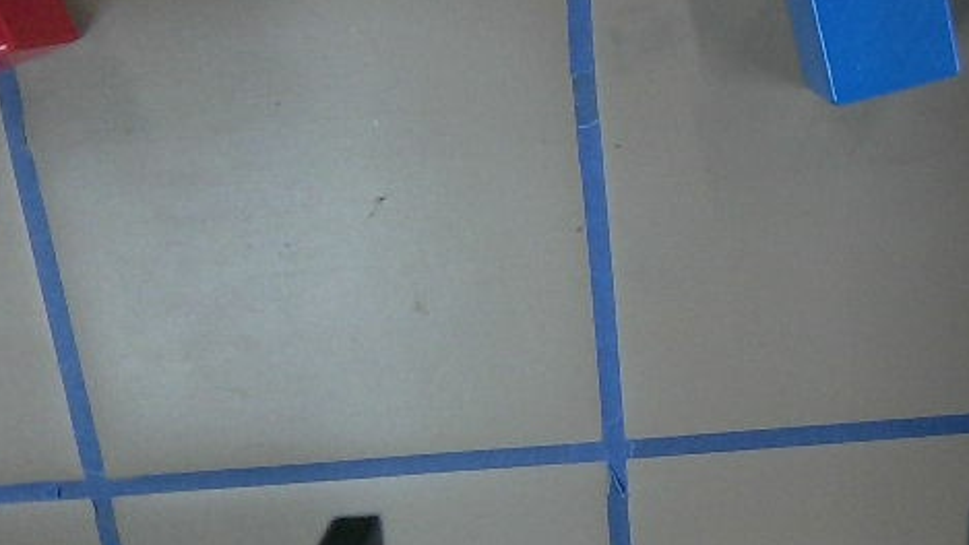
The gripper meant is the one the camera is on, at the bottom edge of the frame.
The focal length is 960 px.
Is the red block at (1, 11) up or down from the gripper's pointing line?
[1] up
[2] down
1

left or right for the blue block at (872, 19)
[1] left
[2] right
2

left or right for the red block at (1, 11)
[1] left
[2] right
1

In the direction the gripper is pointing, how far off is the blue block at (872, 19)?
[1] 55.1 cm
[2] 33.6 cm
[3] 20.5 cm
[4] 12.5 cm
3

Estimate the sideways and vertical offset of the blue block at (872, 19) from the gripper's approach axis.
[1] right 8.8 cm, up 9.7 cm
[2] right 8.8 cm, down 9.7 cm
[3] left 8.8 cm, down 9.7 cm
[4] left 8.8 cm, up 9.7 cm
1

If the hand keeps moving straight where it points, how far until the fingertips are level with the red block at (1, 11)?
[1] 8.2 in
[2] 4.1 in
1

